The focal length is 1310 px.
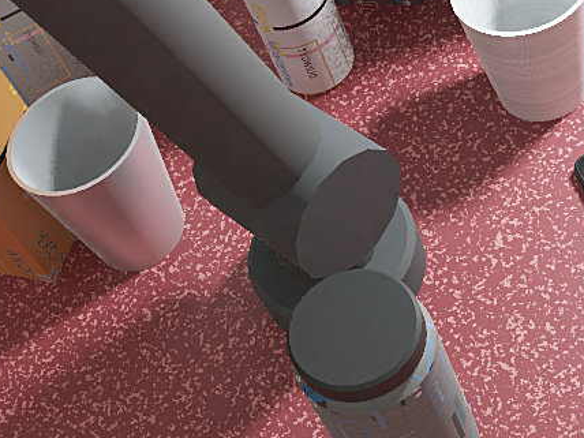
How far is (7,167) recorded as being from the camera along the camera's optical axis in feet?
2.621

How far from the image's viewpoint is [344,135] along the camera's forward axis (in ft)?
2.246

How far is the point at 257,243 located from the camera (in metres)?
0.785

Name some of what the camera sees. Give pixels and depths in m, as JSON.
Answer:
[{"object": "cup", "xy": [82, 149], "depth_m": 0.840}, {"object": "jar", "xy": [384, 388], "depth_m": 0.595}]

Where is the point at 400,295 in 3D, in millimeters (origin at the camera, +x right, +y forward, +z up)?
(50, 611, -35)

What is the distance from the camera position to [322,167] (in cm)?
66.7

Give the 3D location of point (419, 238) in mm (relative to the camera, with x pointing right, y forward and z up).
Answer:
(75, 772, -11)

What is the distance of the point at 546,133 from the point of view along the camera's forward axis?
31.96 inches

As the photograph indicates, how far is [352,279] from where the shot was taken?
62.4 centimetres

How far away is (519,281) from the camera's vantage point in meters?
0.759

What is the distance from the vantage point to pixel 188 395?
78.1 cm
